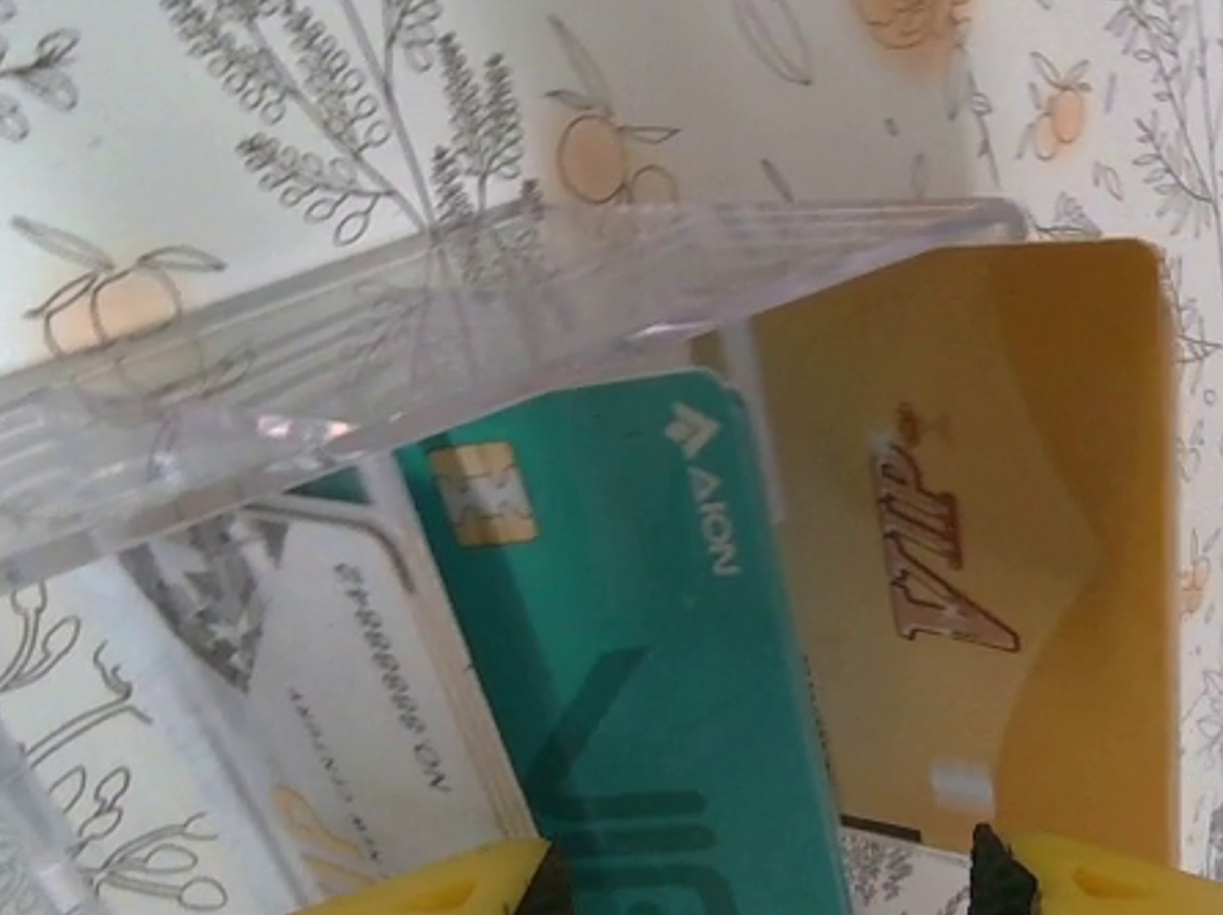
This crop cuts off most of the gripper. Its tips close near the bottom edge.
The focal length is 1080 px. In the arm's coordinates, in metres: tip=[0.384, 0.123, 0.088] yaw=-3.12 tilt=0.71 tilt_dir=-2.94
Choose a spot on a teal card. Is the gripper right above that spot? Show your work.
Teal card: pixel (597, 520)
Going straight down, the gripper lands at: (588, 745)
Gap right in the image ≈ 0.000 m
Gap up in the image ≈ 0.027 m
Image right, in the arm's axes = (cos(yaw), sin(yaw)) = (cos(-3.12), sin(-3.12)) = (-1.000, -0.022)
Image up, in the arm's axes = (-sin(yaw), cos(yaw)) = (0.022, -1.000)
Move = gap right × image right + gap up × image up = 0.000 × (-1.000, -0.022) + 0.027 × (0.022, -1.000) = (0.001, -0.027) m
New position = tip + move = (0.384, 0.123) + (0.001, -0.027) = (0.385, 0.096) m
Distance to move = √(0.001² + (-0.027)²) = 0.027 m
Lined up (within 0.02 m)? 0.027 ≥ 0.02, so no
